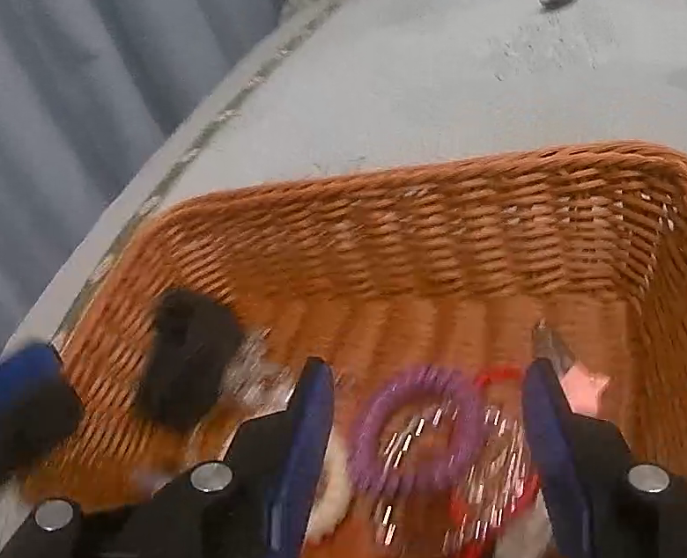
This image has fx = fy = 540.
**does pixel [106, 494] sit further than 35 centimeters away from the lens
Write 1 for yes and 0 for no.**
0

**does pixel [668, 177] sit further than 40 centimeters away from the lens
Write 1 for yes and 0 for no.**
0

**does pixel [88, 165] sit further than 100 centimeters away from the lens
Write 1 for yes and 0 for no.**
0

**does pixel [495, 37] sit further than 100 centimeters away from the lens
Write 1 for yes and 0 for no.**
0

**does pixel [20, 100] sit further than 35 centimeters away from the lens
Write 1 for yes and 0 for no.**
1

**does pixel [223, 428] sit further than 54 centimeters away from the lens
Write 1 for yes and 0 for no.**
0

